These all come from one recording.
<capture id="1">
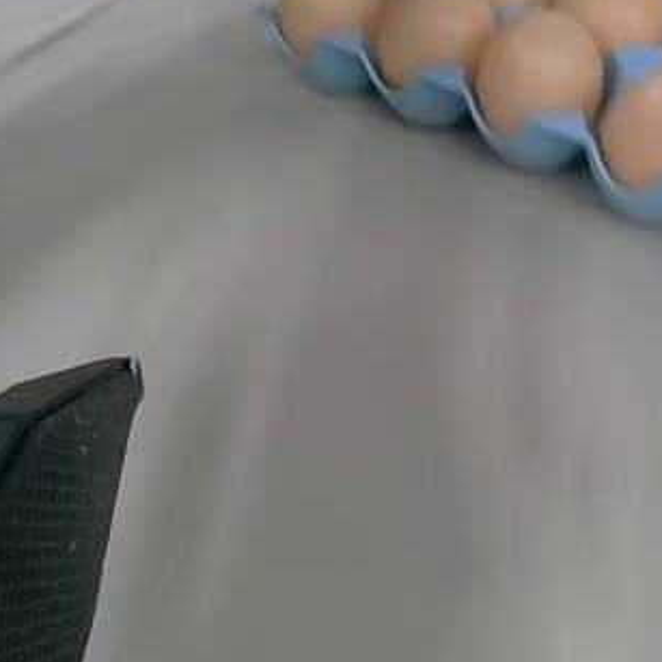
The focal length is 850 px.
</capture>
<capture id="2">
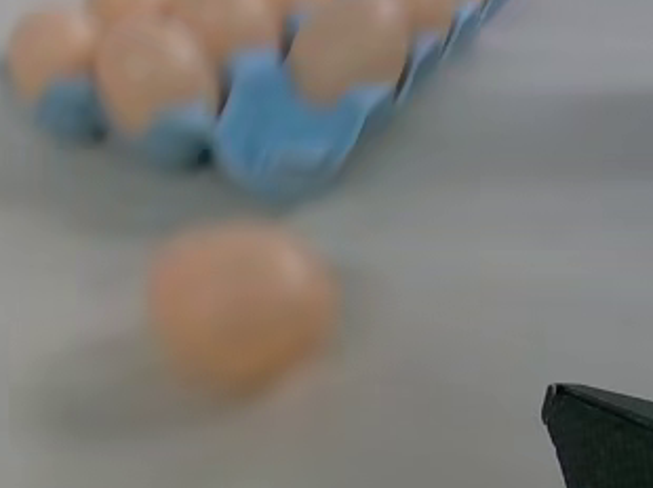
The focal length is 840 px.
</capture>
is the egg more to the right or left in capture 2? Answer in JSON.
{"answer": "left"}
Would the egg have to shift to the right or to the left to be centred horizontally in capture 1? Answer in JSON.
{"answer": "left"}
